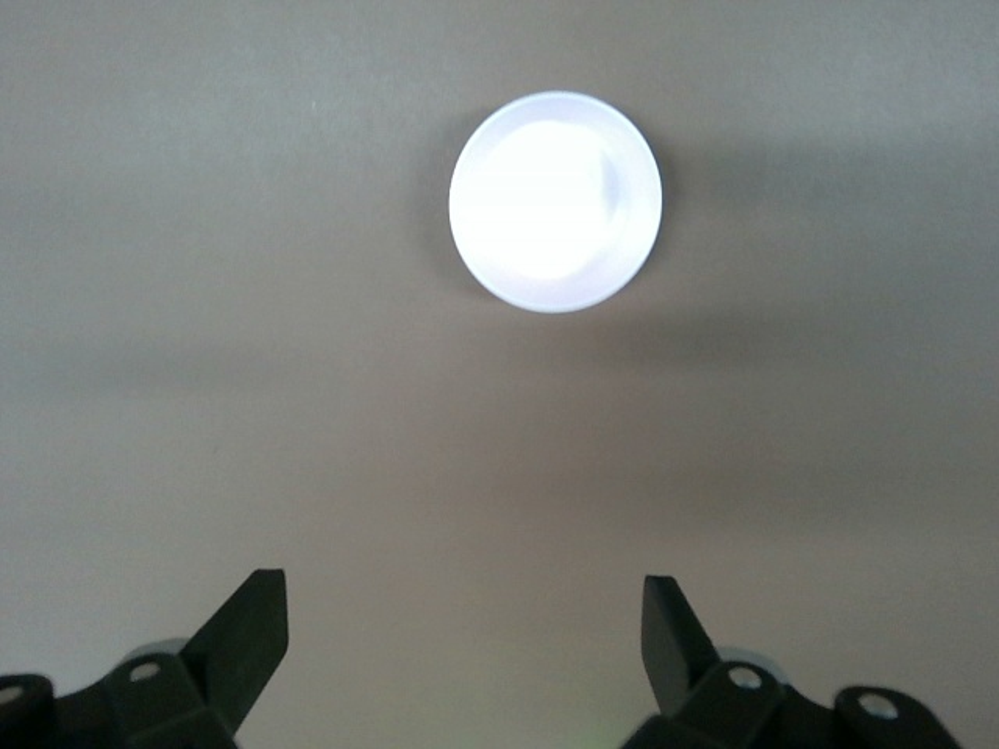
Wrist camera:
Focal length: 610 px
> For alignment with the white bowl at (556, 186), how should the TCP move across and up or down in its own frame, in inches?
Right by 1.6 in and up by 6.4 in
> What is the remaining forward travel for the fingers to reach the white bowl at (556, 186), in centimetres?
Around 22.1 cm
